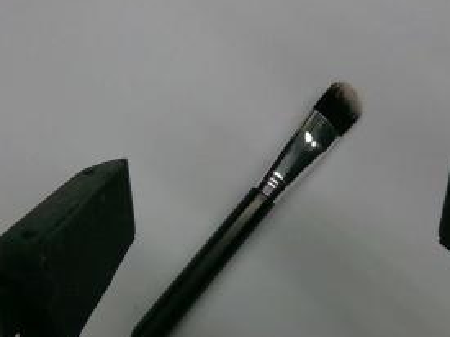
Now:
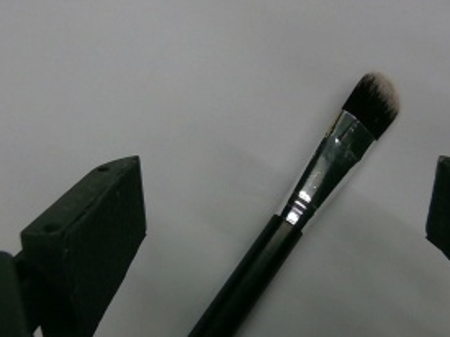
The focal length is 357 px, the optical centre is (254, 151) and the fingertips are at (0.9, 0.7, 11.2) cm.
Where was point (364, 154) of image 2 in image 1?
[329, 146]
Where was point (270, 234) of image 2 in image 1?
[246, 205]
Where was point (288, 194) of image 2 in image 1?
[265, 172]
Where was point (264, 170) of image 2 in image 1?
[247, 153]
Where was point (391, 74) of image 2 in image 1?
[356, 85]
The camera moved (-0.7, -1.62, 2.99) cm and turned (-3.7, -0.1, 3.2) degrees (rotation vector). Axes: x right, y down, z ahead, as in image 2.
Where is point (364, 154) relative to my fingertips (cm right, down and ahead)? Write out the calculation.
In image 1: (329, 146)
Lens distortion: small
With the camera's turn undone = (329, 146) rotated by (3.7, 0.1, -3.2) degrees = (329, 119)
Parallax in x = 329 − 364 = -35 px
Pixels from centre = 329 − 254 = 75 px
Depth = (focal length × move right − pixels from centre × move ahead) ÷ parallax = (357 × (-0.7) − 75 × 2.99) ÷ (-35) = (-249.9 − 224.25) ÷ (-35) = -474.15 ÷ (-35) = 13.5 cm
Right of the camera = (x − centre x) × depth ÷ focal length = (364 − 254) × 13.5 ÷ 357 = 4.2 cm
Down from the camera = (y − centre y) × depth ÷ focal length = (154 − 151) × 13.5 ÷ 357 = 0.1 cm
From the fingertips = (right, down, depth) − fingertips = (4.2, 0.1, 13.5) − (0.9, 0.7, 11.2) = (3.3, -0.6, 2.3) cm
Between the fingers? no
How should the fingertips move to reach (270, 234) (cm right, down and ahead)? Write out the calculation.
In image 1: (246, 205)
Lens distortion: small
With the camera's turn undone = (246, 205) rotated by (3.7, 0.1, -3.2) degrees = (249, 182)
Parallax in y = 182 − 234 = -52 px
Pixels from centre = 182 − 151 = 31 px
Depth = (focal length × move down − pixels from centre × move ahead) ÷ parallax = (357 × (-1.62) − 31 × 2.99) ÷ (-52) = (-578.34 − 92.69) ÷ (-52) = -671.03 ÷ (-52) = 12.9 cm
Right of the camera = (x − centre x) × depth ÷ focal length = (270 − 254) × 12.9 ÷ 357 = 0.6 cm
Down from the camera = (y − centre y) × depth ÷ focal length = (234 − 151) × 12.9 ÷ 357 = 3.0 cm
From the fingertips = (right, down, depth) − fingertips = (0.6, 3.0, 12.9) − (0.9, 0.7, 11.2) = (-0.3, 2.3, 1.7) cm
Between the fingers? no
